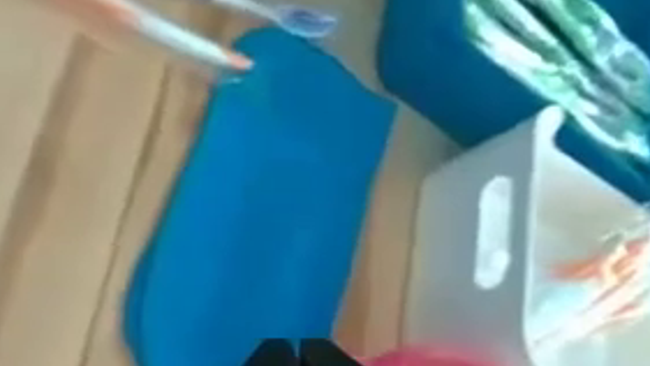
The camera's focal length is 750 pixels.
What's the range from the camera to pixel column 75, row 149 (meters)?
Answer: Roughly 0.301 meters.
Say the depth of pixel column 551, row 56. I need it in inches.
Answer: Its depth is about 20.5 inches.
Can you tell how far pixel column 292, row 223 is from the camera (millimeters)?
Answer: 361 millimeters or so.
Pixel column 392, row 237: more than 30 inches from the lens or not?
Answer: no
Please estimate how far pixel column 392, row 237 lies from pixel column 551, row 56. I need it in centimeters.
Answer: approx 19.5 centimeters
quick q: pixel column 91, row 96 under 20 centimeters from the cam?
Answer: no
